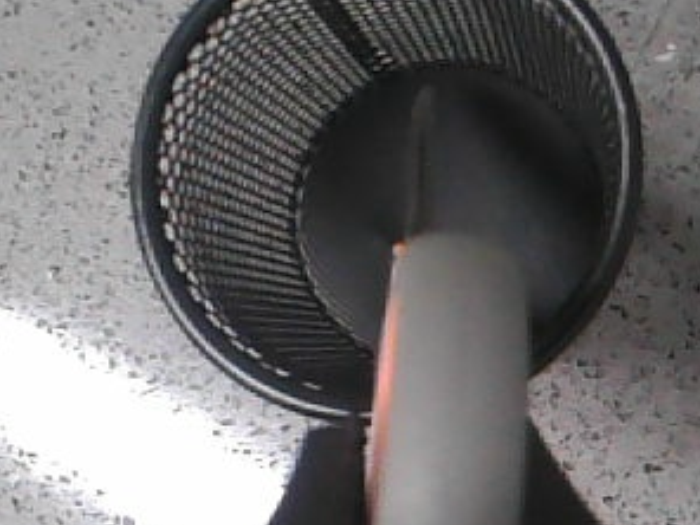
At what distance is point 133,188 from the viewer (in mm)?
210

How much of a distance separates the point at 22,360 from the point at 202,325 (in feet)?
0.412

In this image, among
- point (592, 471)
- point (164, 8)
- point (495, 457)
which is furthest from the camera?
point (164, 8)

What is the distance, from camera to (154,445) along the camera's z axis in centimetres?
30.5

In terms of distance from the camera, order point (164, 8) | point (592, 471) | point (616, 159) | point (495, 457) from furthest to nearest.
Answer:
point (164, 8) → point (592, 471) → point (616, 159) → point (495, 457)

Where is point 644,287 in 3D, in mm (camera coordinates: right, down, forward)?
(73, 6, 283)

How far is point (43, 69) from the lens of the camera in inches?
12.60

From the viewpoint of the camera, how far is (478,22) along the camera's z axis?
248 mm

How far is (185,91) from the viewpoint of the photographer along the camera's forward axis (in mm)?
215

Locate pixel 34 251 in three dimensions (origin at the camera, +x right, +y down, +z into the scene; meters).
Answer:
(-0.084, -0.003, 0.316)

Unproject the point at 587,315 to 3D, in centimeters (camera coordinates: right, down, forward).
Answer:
(4.0, 0.9, 19.3)

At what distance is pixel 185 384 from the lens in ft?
0.999

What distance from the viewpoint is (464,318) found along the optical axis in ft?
0.291

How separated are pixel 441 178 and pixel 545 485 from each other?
0.623ft

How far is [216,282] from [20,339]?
0.113 m

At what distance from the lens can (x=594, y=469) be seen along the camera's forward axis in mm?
282

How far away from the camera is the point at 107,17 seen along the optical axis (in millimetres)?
318

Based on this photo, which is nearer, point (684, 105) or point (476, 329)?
point (476, 329)

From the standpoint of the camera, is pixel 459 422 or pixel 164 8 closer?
pixel 459 422

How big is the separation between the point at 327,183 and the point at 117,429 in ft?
0.276

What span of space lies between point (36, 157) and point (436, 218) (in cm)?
11.3

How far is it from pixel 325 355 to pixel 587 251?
0.071 m
